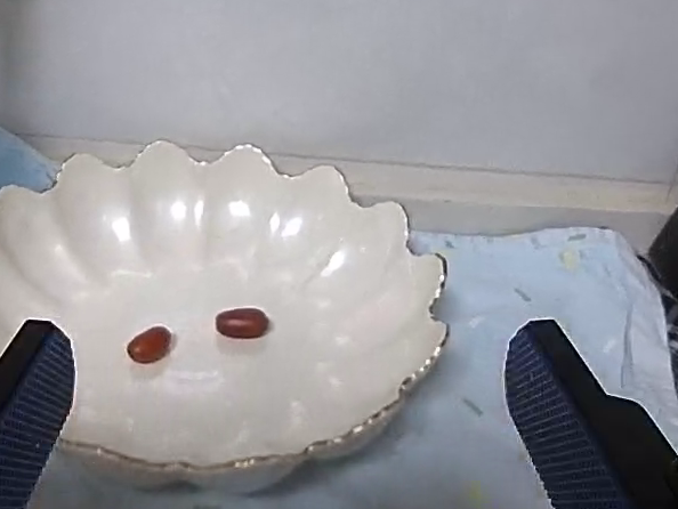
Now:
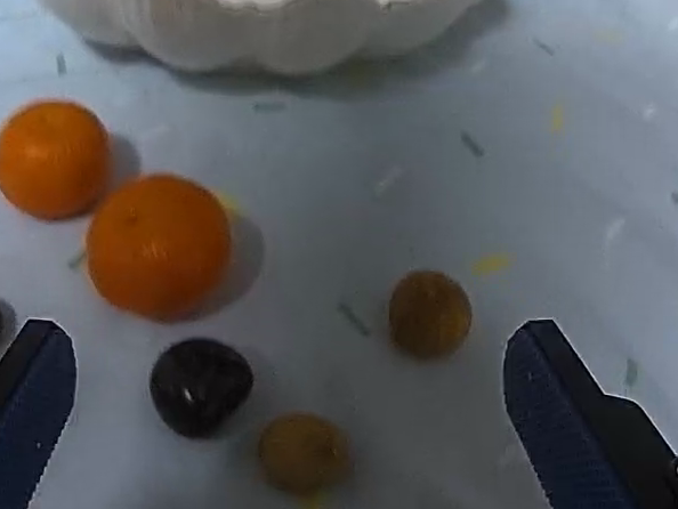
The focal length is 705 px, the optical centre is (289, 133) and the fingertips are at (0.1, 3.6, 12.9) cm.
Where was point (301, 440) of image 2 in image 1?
out of view
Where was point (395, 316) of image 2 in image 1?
out of view
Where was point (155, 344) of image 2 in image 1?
out of view
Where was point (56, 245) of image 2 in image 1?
out of view
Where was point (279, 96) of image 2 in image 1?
[216, 498]
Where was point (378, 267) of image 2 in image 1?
out of view
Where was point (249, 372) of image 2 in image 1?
out of view
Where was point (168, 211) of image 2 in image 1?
out of view
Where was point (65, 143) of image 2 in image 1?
out of view
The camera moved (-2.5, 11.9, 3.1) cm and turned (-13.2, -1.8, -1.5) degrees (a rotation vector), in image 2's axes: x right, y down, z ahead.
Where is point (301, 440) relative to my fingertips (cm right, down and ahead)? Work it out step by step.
Same point in image 1: out of view, so can't triangulate
Depth ~ 17.4 cm
Right of the camera ~ 0.3 cm
Down from the camera ~ 8.1 cm
Offset = (right, down, depth) - fingertips = (0.3, 8.1, 17.4) - (0.1, 3.6, 12.9) = (0.2, 4.5, 4.5) cm
Between the fingers? no
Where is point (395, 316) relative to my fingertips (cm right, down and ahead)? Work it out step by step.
Same point in image 1: out of view, so can't triangulate
Depth ~ 21.4 cm
Right of the camera ~ 3.3 cm
Down from the camera ~ 5.7 cm
Offset = (right, down, depth) - fingertips = (3.3, 5.7, 21.4) - (0.1, 3.6, 12.9) = (3.2, 2.1, 8.5) cm
Between the fingers? no
